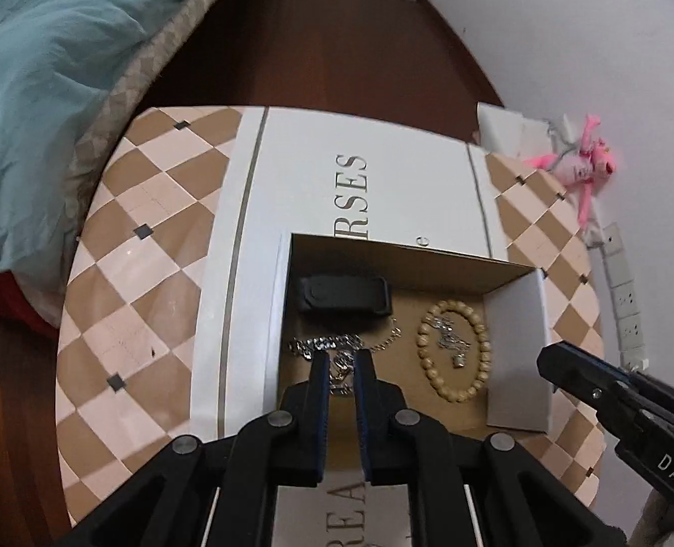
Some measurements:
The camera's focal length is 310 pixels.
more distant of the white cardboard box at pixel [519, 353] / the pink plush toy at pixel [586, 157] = The pink plush toy.
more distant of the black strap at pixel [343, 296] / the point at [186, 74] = The point at [186, 74].
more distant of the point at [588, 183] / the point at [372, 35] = The point at [372, 35].
